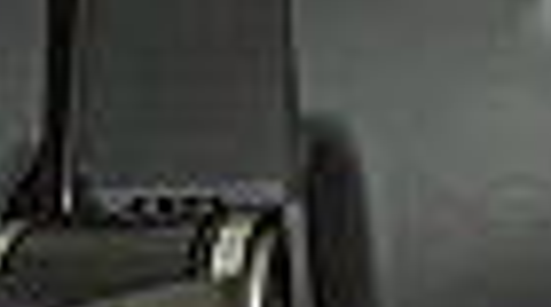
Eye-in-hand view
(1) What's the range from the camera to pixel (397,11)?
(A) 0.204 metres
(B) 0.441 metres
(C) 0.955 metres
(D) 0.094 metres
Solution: B
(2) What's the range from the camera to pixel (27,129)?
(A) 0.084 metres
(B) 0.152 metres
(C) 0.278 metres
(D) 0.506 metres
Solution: D
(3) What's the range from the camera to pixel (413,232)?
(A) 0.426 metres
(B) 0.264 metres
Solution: A
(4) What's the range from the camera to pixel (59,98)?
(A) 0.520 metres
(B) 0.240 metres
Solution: A
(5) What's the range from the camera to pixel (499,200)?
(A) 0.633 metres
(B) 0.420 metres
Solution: B
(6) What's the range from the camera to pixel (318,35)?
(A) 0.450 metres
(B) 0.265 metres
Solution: A
